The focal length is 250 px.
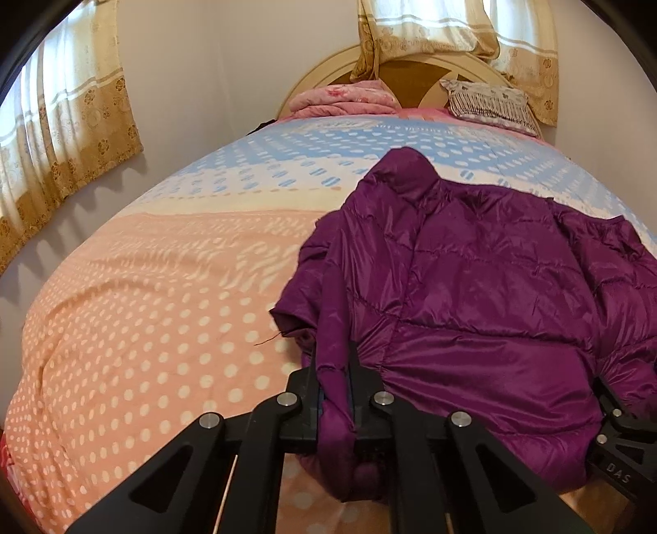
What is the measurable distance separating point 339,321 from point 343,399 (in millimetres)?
38

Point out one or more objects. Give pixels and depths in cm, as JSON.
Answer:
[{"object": "patterned pillow", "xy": [489, 103], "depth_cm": 87.2}, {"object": "purple quilted puffer jacket", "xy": [472, 288], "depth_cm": 13.7}]

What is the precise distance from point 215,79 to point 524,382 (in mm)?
2152

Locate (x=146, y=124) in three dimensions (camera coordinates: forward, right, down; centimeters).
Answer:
(94.0, -104.0, -89.3)

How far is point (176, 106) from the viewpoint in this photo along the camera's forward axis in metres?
1.082

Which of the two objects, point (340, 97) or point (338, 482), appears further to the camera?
point (340, 97)

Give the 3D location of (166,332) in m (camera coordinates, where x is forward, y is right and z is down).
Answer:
(0.163, -0.125, 0.038)

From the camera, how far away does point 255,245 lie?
0.234 m

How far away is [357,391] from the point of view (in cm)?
8.1

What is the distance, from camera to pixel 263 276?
0.199 meters

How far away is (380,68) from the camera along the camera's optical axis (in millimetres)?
1069

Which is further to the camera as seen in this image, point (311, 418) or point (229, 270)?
point (229, 270)

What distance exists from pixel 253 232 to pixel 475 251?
0.685 ft

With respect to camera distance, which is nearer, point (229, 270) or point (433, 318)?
point (433, 318)

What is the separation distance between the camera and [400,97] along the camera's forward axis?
1175 mm

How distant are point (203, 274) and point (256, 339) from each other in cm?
9.8

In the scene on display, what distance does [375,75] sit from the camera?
110.4cm

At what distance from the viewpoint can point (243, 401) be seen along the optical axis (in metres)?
0.123
